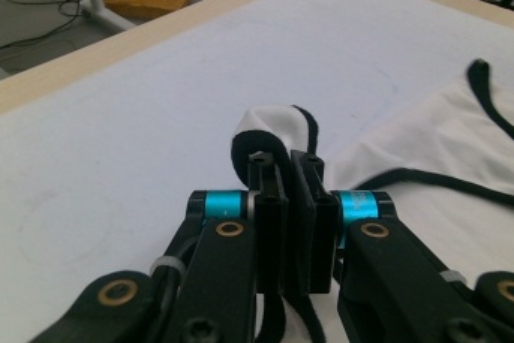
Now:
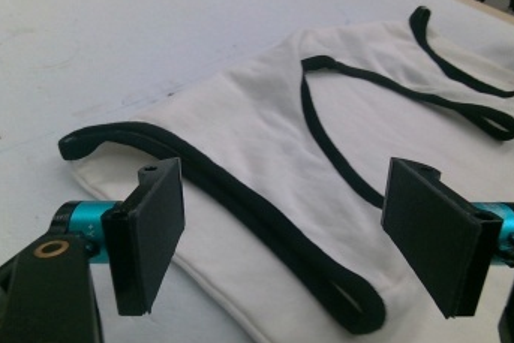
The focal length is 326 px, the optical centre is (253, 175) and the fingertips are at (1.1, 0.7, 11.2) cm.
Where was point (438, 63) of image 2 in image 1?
out of view
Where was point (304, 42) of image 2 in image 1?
[370, 155]
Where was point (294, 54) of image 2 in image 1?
[364, 173]
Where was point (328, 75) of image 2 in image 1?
[405, 190]
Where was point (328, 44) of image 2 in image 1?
[395, 148]
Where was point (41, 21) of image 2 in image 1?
[59, 174]
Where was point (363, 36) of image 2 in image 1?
[429, 125]
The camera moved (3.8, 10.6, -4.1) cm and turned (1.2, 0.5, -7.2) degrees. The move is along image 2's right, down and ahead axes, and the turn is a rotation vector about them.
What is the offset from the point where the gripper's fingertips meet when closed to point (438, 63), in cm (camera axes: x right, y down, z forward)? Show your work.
In image 1: out of view, so can't triangulate
Depth by eye ≈ 28.9 cm
Right of the camera ≈ 16.6 cm
Down from the camera ≈ -10.1 cm
Offset = (right, down, depth) − fingertips = (16.6, -10.1, 28.9) − (1.1, 0.7, 11.2) = (15.5, -10.8, 17.7) cm
If I closed now, would that point be between the fingertips? no
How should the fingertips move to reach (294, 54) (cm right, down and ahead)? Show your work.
In image 1: (364, 173)
Lens distortion: small
With the camera's turn undone = (364, 173) rotated by (-1.2, -0.5, 7.2) degrees = (360, 194)
Shift in y = 194 − 54 = 140 px
Pixels from centre = 194 − 175 = 19 px
Depth = (focal length × move down − pixels from centre × move ahead) ÷ shift = (326 × 10.6 − 19 × (-4.1)) ÷ 140 = (3455.6 − (-77.9)) ÷ 140 = 3533.5 ÷ 140 = 25.2 cm
Right of the camera = (x − centre x) × depth ÷ focal length = (294 − 253) × 25.2 ÷ 326 = 3.2 cm
Down from the camera = (y − centre y) × depth ÷ focal length = (54 − 175) × 25.2 ÷ 326 = -9.4 cm
Offset = (right, down, depth) − fingertips = (3.2, -9.4, 25.2) − (1.1, 0.7, 11.2) = (2.1, -10.1, 14.0) cm
If I closed now, would that point be between the fingertips? no
